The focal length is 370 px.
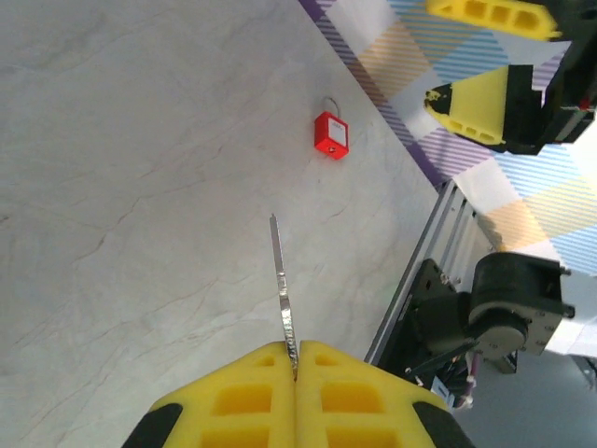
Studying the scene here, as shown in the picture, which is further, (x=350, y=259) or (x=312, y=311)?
(x=350, y=259)

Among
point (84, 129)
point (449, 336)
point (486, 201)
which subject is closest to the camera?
point (84, 129)

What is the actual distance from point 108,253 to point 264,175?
0.543ft

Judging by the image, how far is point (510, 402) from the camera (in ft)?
1.62

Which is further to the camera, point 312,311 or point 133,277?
point 312,311

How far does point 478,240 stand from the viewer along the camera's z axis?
616mm

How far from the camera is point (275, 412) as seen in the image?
0.201 ft

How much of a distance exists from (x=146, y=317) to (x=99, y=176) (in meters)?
0.11

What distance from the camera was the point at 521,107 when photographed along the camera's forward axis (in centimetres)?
25.7

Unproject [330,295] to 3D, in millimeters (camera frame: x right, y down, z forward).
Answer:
(37, 69, 363)

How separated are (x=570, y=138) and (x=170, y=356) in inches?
11.80

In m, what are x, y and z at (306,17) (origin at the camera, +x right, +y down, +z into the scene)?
(0.019, -0.303, 0.530)

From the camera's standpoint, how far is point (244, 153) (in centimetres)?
35.9

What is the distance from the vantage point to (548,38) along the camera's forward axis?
0.541ft

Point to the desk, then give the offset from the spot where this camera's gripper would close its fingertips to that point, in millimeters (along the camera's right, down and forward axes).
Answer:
(140, 187), offset (-118, -64, 187)

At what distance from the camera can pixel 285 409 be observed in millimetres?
62

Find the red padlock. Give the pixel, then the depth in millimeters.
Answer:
(331, 135), 424 millimeters

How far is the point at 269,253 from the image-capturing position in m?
0.33

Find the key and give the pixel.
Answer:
(283, 299)

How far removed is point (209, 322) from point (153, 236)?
77mm
